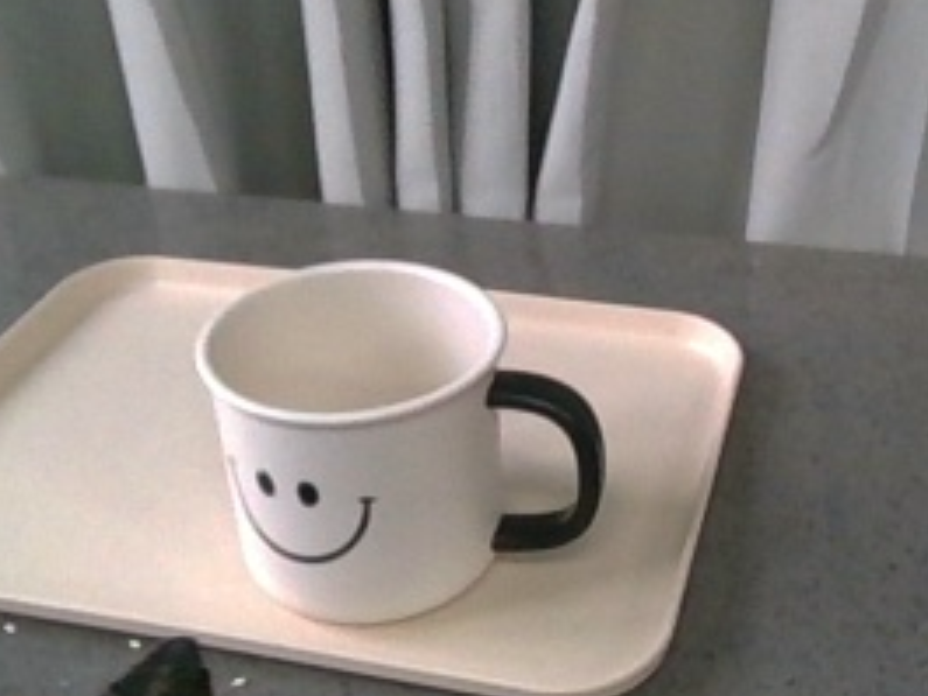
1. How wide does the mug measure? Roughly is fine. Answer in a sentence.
To fit around the mug, the fingers should spread 105 millimetres.
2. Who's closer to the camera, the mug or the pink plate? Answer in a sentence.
Of the mug and the pink plate, the one in front from the camera's view is the mug.
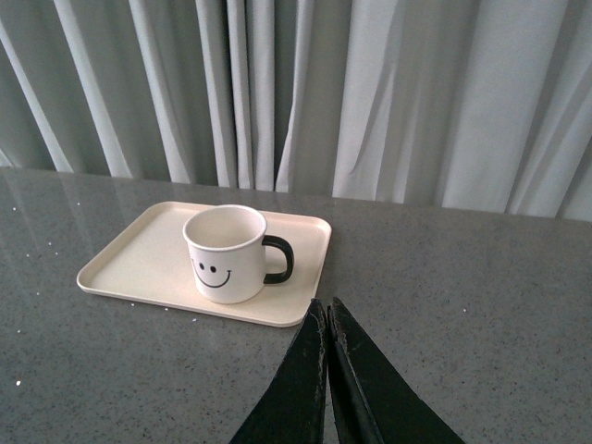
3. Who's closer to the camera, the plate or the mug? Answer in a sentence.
Of the plate and the mug, the one in front from the camera's view is the mug.
